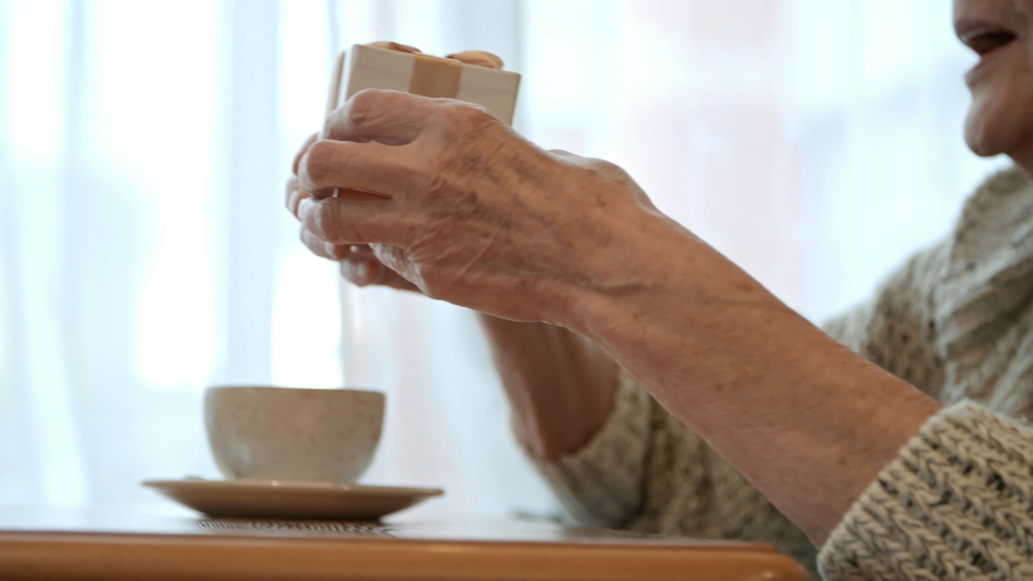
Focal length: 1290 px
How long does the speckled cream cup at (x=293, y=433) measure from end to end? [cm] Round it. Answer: 9 cm
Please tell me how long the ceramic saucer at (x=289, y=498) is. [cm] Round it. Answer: 14 cm
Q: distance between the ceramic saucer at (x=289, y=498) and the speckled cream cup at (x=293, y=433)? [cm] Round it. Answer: 8 cm
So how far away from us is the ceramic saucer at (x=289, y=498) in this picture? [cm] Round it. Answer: 61 cm
